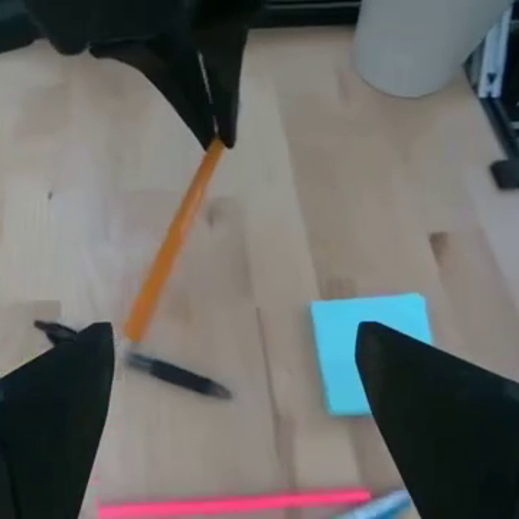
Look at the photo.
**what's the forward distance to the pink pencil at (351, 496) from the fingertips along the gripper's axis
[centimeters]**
11.4 cm

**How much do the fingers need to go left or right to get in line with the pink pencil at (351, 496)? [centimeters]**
8.1 cm right

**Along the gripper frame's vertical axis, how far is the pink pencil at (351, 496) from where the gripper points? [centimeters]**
16.7 cm down

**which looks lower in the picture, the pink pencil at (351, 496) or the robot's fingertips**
the pink pencil at (351, 496)

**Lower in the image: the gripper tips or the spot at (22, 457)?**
the spot at (22, 457)

